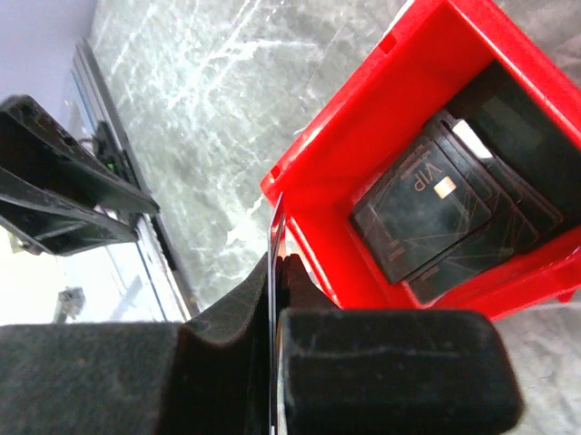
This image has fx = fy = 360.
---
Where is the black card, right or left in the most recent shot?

right

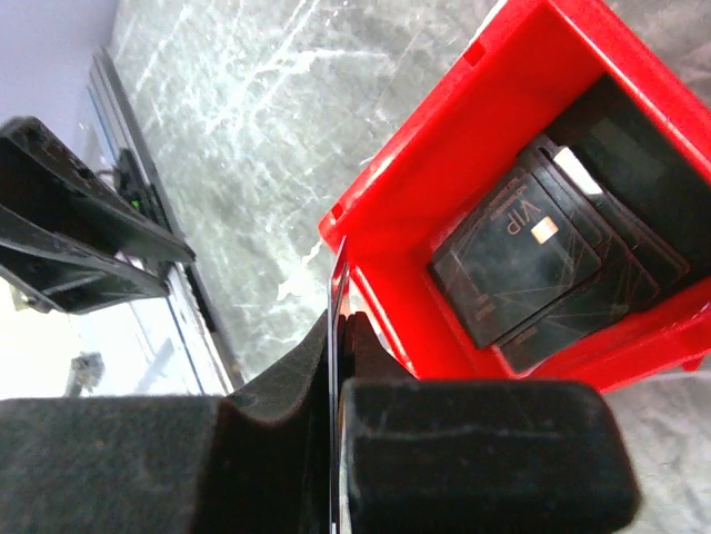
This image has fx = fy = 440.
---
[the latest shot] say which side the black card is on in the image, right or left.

right

